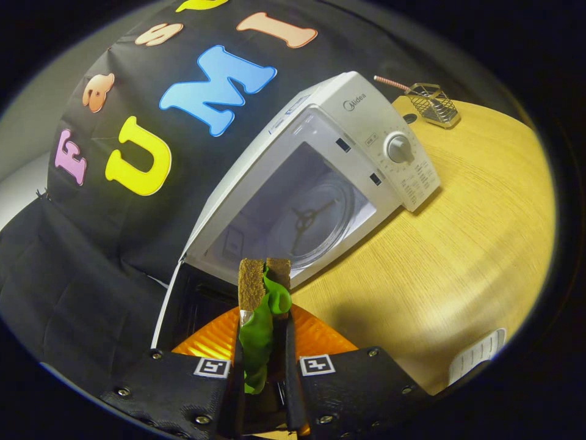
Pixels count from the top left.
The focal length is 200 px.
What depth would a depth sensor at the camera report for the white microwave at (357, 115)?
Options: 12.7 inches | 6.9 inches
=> 6.9 inches
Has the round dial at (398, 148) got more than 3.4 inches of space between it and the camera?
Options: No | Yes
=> Yes
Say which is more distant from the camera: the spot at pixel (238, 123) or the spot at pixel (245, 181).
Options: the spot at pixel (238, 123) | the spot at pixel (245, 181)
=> the spot at pixel (238, 123)
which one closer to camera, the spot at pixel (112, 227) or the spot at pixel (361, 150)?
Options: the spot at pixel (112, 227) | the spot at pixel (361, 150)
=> the spot at pixel (361, 150)
